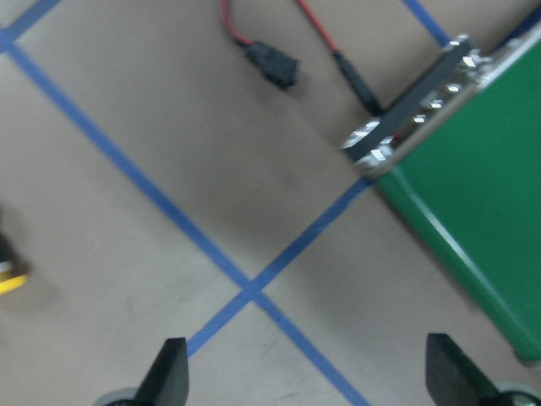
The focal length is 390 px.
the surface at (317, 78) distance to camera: 11.4 inches
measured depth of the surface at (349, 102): 11.5 inches
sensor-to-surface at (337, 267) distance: 11.6 inches
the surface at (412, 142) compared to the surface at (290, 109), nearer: the surface at (412, 142)
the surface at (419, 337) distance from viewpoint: 11.9 inches
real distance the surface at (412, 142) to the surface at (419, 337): 6.4 inches
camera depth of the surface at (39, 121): 10.5 inches
